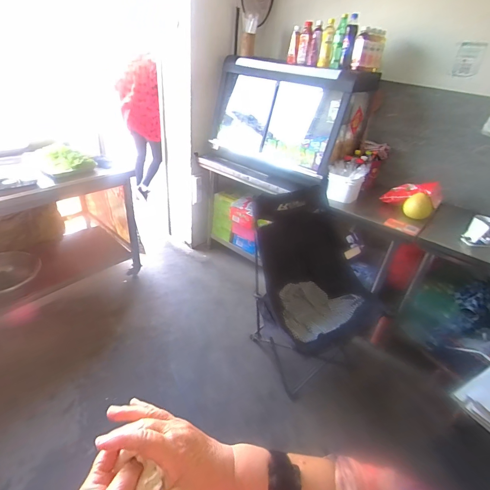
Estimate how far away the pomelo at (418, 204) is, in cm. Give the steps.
Edge pixels: (401, 207), (434, 207)
Actual size ≈ 17.3 cm
Apparent size = 434 − 401 = 33 px
Focal length ≈ 310 px
Distance from the camera = focal length × actual size / apparent size = 310 × 17.3 / 33 = 162.5 cm
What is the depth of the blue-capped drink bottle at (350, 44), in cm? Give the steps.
Edge pixels: (355, 12), (343, 69)
Actual size ≈ 29.6 cm
Apparent size = √((355 − 343)² + (69 − 12)²) = 58 px
Distance from the camera = focal length × actual size / apparent size = 310 × 29.6 / 58 = 158.2 cm
